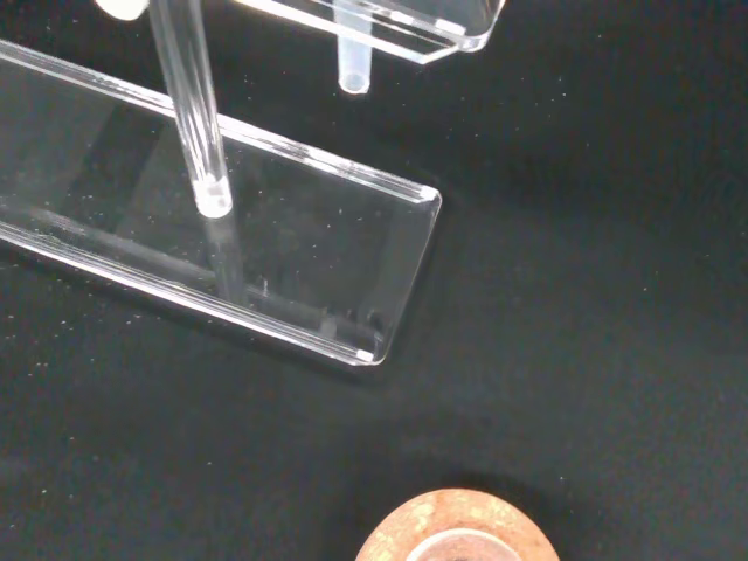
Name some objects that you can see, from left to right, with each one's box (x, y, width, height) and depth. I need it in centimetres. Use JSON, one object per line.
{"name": "clear acrylic display stand", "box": [0, 0, 441, 365], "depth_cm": 33.6}
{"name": "round wooden object", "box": [356, 489, 203, 72], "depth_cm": 25.5}

